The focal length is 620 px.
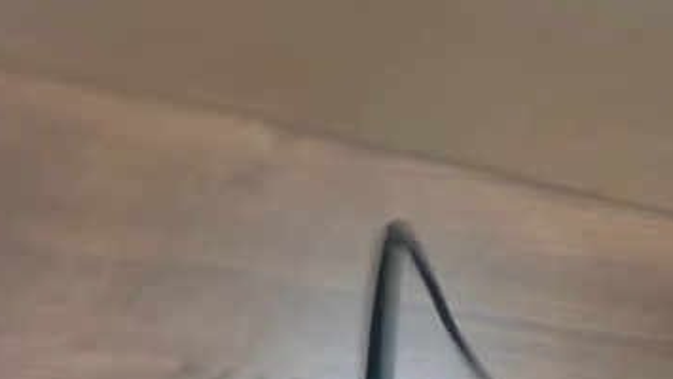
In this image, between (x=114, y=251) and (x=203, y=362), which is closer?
(x=203, y=362)

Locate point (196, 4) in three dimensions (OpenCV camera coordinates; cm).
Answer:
(-11.5, -15.3, 53.0)

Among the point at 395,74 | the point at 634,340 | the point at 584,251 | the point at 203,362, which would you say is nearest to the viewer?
the point at 203,362

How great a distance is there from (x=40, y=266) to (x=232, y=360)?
7.24 inches

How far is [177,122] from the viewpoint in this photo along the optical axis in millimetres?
640

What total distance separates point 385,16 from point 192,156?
0.24 metres

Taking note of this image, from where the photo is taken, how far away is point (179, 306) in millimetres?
551

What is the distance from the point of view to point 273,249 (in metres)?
0.59

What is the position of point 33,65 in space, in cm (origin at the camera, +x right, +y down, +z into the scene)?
(-29.5, -12.0, 63.1)

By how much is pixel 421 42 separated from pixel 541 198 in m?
0.25

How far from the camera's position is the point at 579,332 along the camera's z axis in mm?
602

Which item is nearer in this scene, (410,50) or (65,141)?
(410,50)

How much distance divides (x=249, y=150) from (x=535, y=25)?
11.94 inches

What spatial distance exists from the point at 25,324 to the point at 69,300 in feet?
0.12

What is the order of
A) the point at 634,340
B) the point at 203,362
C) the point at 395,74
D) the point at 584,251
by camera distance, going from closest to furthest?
the point at 203,362 < the point at 395,74 < the point at 634,340 < the point at 584,251

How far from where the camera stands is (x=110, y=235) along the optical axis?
0.57m

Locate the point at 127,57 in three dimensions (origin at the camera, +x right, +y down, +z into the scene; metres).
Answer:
(-0.194, -0.123, 0.601)

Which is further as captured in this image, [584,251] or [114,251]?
[584,251]

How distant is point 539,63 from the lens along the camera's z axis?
1.725ft

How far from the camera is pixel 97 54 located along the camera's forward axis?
1.977 feet

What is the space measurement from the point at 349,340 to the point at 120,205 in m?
0.25

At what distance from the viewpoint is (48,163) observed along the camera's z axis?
59.5 cm

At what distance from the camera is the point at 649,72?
51.4cm
